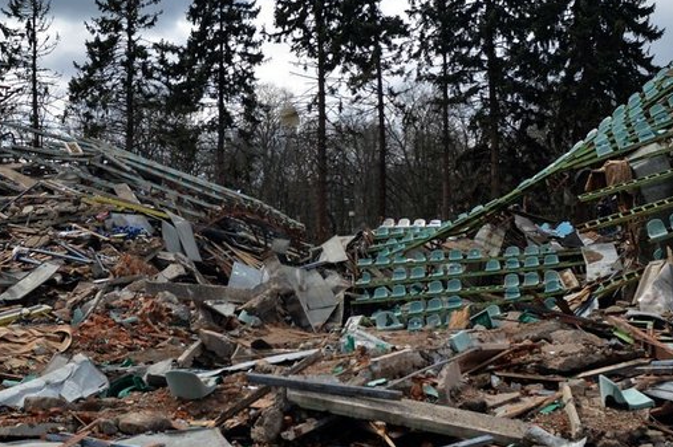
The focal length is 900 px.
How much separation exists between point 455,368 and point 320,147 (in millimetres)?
22175

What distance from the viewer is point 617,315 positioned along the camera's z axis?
10831 mm

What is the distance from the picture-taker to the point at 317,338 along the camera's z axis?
13.4m

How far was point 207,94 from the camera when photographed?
35.9 m

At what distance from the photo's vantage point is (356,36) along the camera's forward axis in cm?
3181

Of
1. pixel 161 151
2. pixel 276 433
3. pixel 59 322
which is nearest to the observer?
pixel 276 433

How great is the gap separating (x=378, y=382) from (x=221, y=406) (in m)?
1.54

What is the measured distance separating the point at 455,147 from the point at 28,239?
2480 centimetres

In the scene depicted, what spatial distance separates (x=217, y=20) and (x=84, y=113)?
23.2 ft

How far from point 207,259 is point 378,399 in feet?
38.0

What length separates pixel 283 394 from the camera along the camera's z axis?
7422 millimetres

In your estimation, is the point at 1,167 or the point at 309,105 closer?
the point at 1,167

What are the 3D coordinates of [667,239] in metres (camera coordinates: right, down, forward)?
(4.44, 0.22, 12.31)

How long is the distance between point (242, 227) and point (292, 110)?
13.8 meters

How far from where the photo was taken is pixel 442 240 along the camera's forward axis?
1516 centimetres

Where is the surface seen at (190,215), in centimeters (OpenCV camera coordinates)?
(-340, -19, 2075)

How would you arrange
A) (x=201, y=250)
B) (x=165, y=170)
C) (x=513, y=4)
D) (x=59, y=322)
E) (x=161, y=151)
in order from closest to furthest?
(x=59, y=322), (x=201, y=250), (x=165, y=170), (x=513, y=4), (x=161, y=151)

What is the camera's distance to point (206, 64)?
35966 mm

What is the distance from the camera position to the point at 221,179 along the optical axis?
34.9 metres

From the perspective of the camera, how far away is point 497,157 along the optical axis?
2994 cm

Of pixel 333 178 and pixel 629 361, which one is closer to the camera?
pixel 629 361

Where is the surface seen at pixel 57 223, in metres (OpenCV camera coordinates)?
(-5.65, 0.00, 17.98)

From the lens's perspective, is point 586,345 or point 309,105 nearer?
point 586,345
